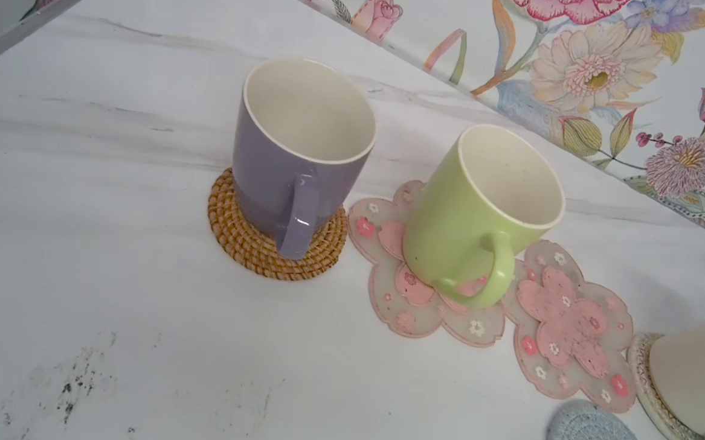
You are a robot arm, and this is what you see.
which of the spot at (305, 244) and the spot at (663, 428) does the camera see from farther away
The spot at (663, 428).
